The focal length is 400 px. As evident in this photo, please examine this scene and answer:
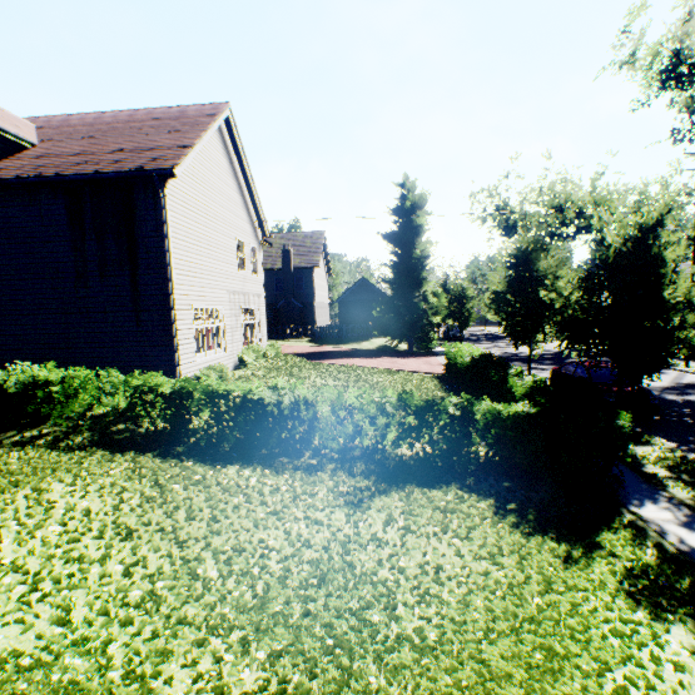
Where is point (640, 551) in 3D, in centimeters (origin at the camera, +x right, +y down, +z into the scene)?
(456, 318, 607)

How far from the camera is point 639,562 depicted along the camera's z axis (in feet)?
19.2

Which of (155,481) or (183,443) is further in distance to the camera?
(183,443)

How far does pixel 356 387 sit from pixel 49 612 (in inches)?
532

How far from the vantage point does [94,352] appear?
13574 mm

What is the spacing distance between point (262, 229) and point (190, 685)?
2181 centimetres

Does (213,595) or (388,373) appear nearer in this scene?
(213,595)

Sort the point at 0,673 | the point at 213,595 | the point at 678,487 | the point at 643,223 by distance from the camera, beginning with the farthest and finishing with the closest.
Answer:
the point at 643,223 → the point at 678,487 → the point at 213,595 → the point at 0,673

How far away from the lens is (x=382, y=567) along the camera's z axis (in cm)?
524

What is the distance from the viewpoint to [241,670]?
365 centimetres

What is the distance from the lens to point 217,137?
676 inches

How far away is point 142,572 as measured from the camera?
4.83m

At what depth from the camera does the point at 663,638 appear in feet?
14.6

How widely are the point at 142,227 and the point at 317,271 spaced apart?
30183 mm

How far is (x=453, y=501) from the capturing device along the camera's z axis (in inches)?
285

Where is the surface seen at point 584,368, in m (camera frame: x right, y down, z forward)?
(8.91, 0.82, 14.98)

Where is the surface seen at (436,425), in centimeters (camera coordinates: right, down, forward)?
(199, 175, 889)

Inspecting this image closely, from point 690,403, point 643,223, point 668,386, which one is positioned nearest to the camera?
point 643,223

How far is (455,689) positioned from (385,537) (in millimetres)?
2502

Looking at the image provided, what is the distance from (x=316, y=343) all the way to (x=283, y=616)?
3276 cm

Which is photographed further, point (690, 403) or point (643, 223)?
point (690, 403)

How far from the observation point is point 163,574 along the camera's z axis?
4.81 metres

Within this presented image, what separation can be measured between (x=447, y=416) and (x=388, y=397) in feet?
4.60
